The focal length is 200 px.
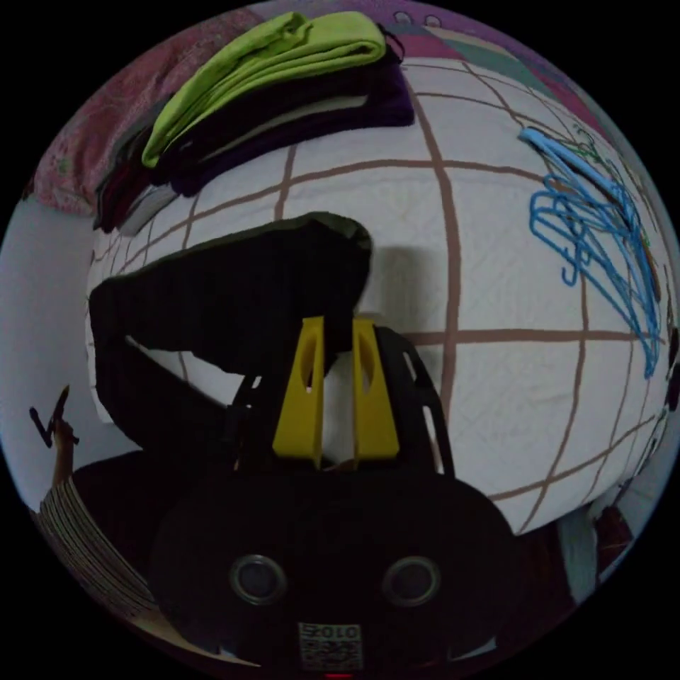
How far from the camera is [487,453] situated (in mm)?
167

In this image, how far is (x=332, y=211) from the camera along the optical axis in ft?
0.624

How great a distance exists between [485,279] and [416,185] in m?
0.126

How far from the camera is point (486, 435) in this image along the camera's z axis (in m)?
0.167

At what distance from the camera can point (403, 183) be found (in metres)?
0.167

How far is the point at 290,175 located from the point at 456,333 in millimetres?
282

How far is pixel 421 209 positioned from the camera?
0.546 ft

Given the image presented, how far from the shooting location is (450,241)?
16.3 cm

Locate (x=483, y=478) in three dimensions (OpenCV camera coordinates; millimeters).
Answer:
(171, 156, 167)

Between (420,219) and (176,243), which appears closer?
(420,219)

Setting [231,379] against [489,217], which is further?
[231,379]

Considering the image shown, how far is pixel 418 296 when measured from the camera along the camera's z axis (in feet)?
0.582

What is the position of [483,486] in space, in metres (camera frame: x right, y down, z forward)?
(0.175, 0.171, 0.167)

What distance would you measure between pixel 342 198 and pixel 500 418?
11.70 inches

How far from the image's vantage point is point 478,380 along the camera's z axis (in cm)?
16.9

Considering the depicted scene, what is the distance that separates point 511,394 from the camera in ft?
0.522

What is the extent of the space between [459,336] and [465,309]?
28 mm

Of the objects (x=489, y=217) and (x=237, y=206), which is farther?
(x=237, y=206)

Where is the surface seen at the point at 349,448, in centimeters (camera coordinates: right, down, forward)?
(1.0, 11.6, 20.9)

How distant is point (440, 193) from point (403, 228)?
6.4 cm

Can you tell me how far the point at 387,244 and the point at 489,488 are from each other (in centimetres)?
31.1
